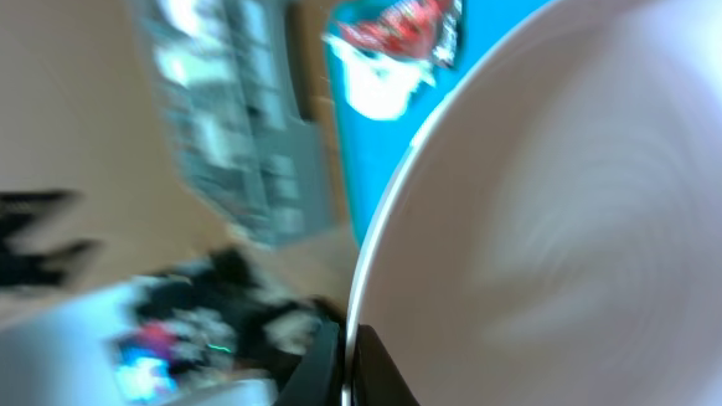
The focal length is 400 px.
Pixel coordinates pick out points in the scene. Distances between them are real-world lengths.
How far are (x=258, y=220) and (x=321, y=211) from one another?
92 mm

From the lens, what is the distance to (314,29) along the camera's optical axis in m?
0.478

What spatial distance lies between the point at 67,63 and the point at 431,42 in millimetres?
785

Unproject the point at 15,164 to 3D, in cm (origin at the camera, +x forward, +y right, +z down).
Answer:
(77.3, -69.3, -7.7)

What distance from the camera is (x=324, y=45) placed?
1.541ft

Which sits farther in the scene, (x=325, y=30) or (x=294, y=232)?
(x=294, y=232)

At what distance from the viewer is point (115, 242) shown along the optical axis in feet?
3.108

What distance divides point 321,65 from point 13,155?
0.707 metres

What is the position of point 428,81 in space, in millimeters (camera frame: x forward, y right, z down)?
(345, 57, -104)

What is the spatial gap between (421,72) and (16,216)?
447mm

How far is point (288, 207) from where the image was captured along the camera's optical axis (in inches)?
21.92

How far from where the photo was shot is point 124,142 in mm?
872

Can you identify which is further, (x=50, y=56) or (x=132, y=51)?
(x=132, y=51)

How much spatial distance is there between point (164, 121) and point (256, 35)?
1.719 ft

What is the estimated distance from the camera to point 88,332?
1.304m

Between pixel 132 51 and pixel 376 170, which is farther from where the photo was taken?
pixel 132 51

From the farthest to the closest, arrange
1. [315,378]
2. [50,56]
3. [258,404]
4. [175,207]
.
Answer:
1. [175,207]
2. [50,56]
3. [258,404]
4. [315,378]

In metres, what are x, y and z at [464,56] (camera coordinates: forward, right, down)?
(0.320, 0.082, -0.116)

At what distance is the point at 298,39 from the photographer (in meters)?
0.498

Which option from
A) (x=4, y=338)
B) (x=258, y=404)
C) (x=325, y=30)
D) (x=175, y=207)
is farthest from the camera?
(x=4, y=338)

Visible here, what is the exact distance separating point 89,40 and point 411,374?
3.068ft

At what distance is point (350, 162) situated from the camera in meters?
0.480

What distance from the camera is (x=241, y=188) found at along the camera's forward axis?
0.604 m
